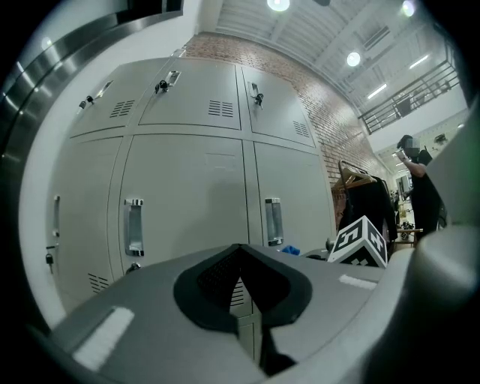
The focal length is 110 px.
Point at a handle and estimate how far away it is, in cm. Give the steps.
Location: (272, 204)
Edges: (272, 198), (276, 245)
Size in the image = sqrt((276 - 272)**2 + (245 - 198)**2) = 47 px
True size ~ 10.9 cm
Depth = focal length * true size / size in the image = 110 * 10.9 / 47 = 25.5 cm
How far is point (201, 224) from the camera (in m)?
0.202
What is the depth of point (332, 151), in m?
1.375
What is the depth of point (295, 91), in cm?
44.8
